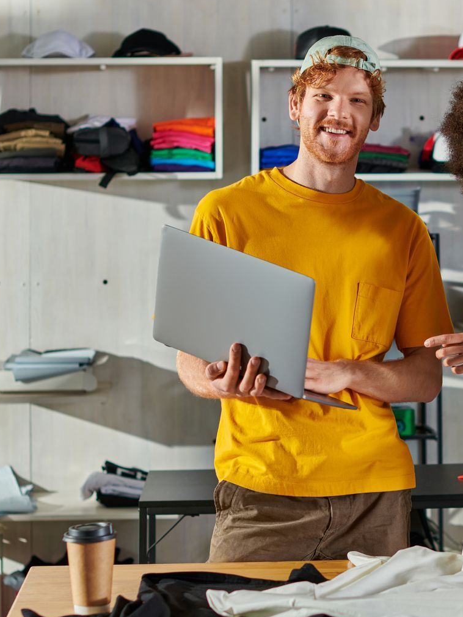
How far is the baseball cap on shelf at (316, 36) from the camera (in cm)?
352.1
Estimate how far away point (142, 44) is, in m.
3.518
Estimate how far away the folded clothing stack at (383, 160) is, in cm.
354.1
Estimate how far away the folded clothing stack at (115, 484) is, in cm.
358.2
